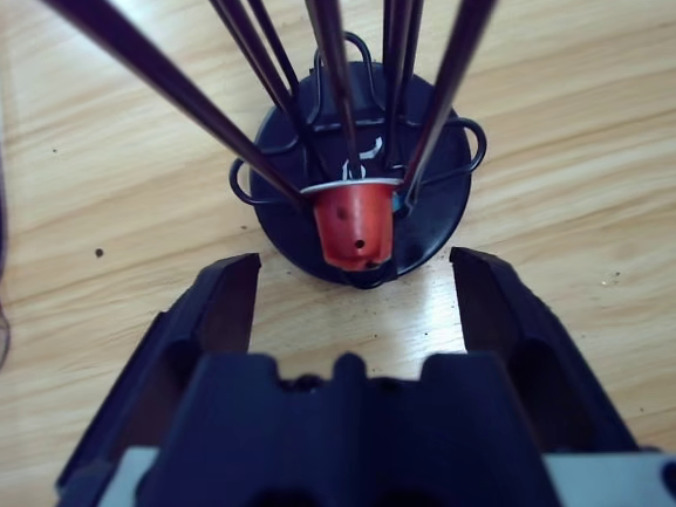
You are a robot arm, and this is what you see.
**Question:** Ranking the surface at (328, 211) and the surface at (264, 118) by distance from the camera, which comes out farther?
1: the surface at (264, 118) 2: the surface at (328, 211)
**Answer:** 1

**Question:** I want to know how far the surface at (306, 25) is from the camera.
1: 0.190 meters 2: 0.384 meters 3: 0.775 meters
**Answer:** 1

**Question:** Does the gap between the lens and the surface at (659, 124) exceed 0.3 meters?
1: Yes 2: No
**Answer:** 2

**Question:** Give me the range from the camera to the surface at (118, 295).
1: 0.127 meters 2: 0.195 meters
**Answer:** 2

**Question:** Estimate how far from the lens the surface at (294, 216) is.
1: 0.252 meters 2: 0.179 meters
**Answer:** 2

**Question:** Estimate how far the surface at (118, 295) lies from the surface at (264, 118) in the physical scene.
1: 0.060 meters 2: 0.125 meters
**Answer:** 2

